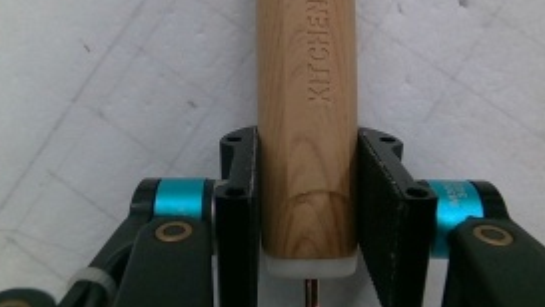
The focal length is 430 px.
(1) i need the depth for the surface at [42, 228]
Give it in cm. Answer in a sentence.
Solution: Along the camera's viewing axis, the surface at [42, 228] is 11.0 cm out.
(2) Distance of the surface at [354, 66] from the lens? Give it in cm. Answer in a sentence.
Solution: The surface at [354, 66] is at a depth of 9.1 cm.
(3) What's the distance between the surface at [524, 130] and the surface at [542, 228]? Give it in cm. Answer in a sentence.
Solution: The estimated distance from the surface at [542, 228] to the surface at [524, 130] is 2.5 cm.
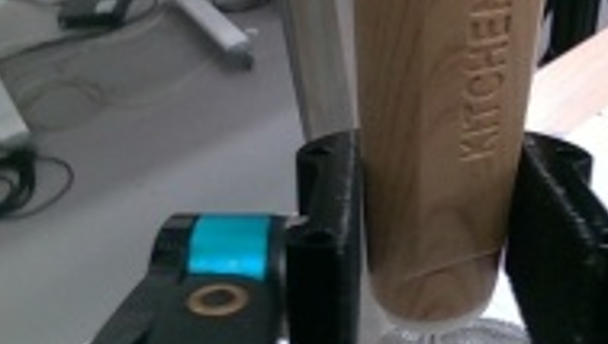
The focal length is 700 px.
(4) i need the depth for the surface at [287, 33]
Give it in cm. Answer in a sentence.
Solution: Along the camera's viewing axis, the surface at [287, 33] is 15.3 cm out.
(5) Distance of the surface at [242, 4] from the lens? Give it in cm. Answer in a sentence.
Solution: The surface at [242, 4] is at a depth of 207.3 cm.
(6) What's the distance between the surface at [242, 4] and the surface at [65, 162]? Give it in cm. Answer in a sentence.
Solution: The estimated distance from the surface at [65, 162] to the surface at [242, 4] is 73.5 cm.
